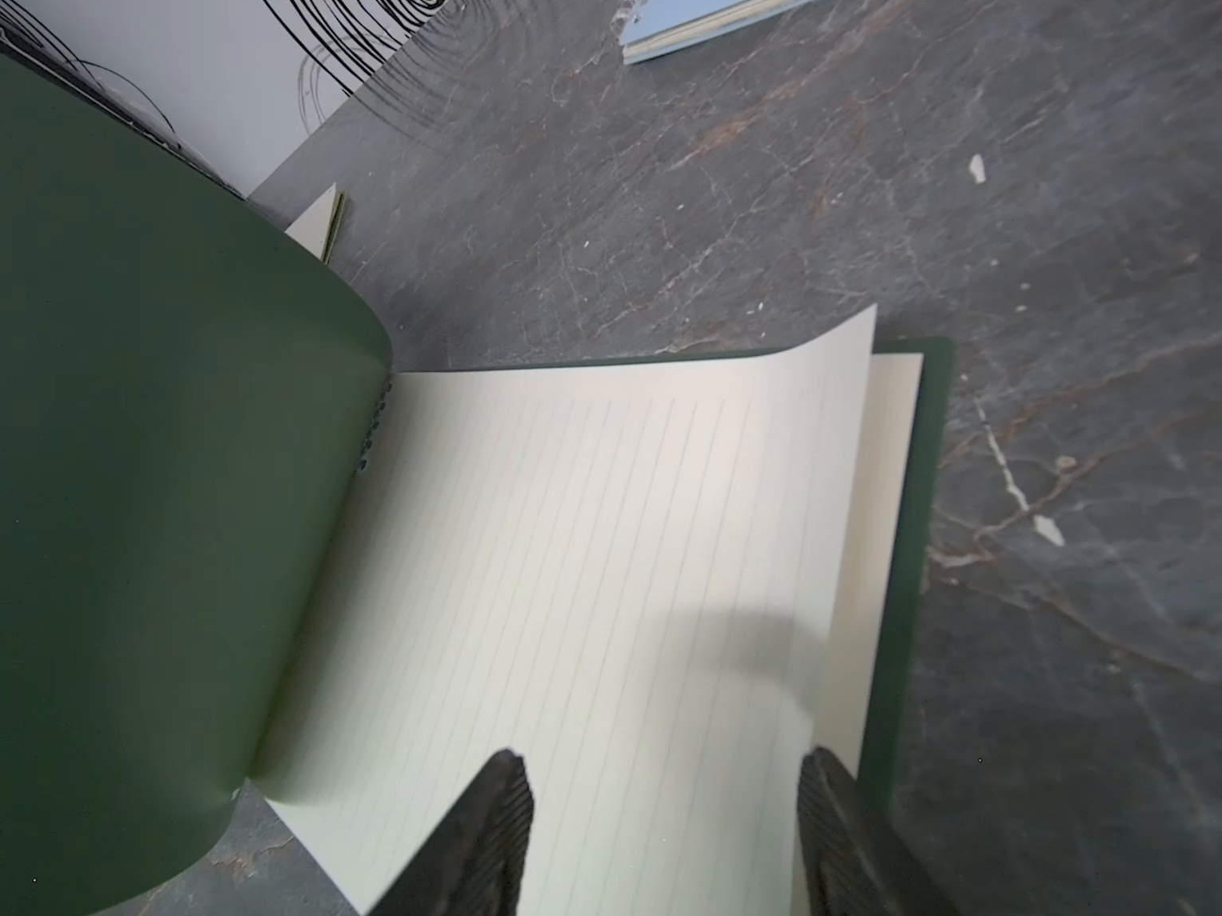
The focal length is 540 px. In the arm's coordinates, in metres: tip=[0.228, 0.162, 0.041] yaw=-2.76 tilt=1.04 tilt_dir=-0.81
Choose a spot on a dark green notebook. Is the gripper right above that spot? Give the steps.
Dark green notebook: pixel (152, 519)
Going straight down, the gripper lands at: (746, 773)
Gap right in the image ≈ -0.151 m
Gap up in the image ≈ 0.062 m
Image right, in the arm's axes = (cos(yaw), sin(yaw)) = (cos(-2.76), sin(-2.76)) = (-0.928, -0.372)
Image up, in the arm's axes = (-sin(yaw), cos(yaw)) = (0.372, -0.928)
Move = gap right * image right + gap up * image up = -0.151 * (-0.928, -0.372) + 0.062 * (0.372, -0.928) = (0.163, -0.001) m
Target = tip + move = (0.228, 0.162) + (0.163, -0.001) = (0.391, 0.161) m
Length of the move = sqrt(0.163^2 + (-0.001)^2) = 0.163 m
Lined up (within 0.02 m)? 0.163 >= 0.02, so no
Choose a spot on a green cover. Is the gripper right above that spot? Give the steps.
Green cover: pixel (152, 366)
Going straight down, the gripper lands at: (746, 773)
Gap right in the image ≈ -0.134 m
Gap up in the image ≈ 0.096 m
Image right, in the arm's axes = (cos(yaw), sin(yaw)) = (cos(-2.76), sin(-2.76)) = (-0.928, -0.372)
Image up, in the arm's axes = (-sin(yaw), cos(yaw)) = (0.372, -0.928)
Move = gap right * image right + gap up * image up = -0.134 * (-0.928, -0.372) + 0.096 * (0.372, -0.928) = (0.160, -0.039) m
Target = tip + move = (0.228, 0.162) + (0.160, -0.039) = (0.388, 0.123) m
Length of the move = sqrt(0.160^2 + (-0.039)^2) = 0.165 m
Lined up (within 0.02 m)? 0.165 >= 0.02, so no
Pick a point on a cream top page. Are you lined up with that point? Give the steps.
Cream top page: pixel (578, 582)
Going straight down, the gripper lands at: (746, 773)
Gap right in the image ≈ -0.052 m
Gap up in the image ≈ 0.048 m
Image right, in the arm's axes = (cos(yaw), sin(yaw)) = (cos(-2.76), sin(-2.76)) = (-0.928, -0.372)
Image up, in the arm's axes = (-sin(yaw), cos(yaw)) = (0.372, -0.928)
Move = gap right * image right + gap up * image up = -0.052 * (-0.928, -0.372) + 0.048 * (0.372, -0.928) = (0.066, -0.025) m
Target = tip + move = (0.228, 0.162) + (0.066, -0.025) = (0.294, 0.137) m
Length of the move = sqrt(0.066^2 + (-0.025)^2) = 0.071 m
Lined up (within 0.02 m)? 0.071 >= 0.02, so no
